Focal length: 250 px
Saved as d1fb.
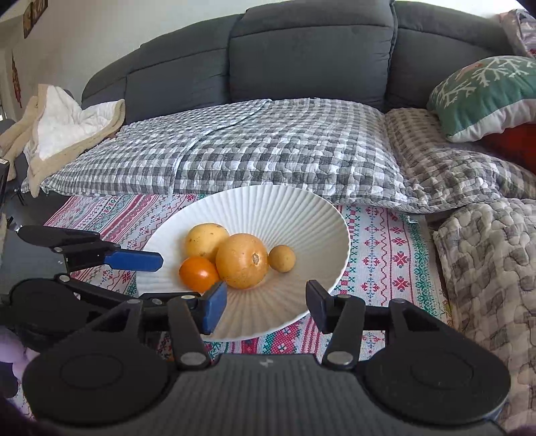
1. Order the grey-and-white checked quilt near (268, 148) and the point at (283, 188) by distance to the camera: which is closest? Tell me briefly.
The point at (283, 188) is closer.
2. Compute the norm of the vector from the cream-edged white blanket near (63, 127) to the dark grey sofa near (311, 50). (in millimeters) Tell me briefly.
~1233 mm
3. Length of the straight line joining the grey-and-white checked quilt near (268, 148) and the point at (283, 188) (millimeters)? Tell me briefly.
Just about 103 mm.
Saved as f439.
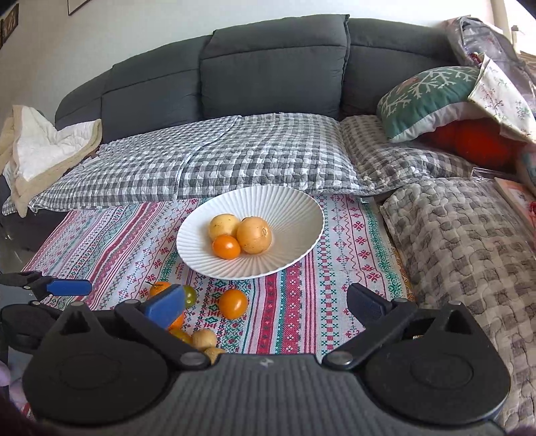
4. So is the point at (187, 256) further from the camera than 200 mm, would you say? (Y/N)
Y
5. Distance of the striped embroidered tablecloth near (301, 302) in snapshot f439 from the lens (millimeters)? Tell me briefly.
Estimated at 279 mm.
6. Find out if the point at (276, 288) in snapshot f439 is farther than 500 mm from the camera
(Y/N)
N
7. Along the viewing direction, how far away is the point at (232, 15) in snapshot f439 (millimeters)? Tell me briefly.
Maybe 845 mm.
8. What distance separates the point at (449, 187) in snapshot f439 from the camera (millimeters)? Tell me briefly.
Roughly 308 mm.
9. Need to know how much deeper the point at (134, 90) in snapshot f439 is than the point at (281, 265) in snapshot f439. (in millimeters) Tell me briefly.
It's 661 mm farther away.
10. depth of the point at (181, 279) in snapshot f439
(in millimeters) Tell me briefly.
Maybe 332 mm.
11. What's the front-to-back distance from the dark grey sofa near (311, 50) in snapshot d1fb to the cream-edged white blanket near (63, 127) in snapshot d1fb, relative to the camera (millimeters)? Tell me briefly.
It's 274 mm farther away.
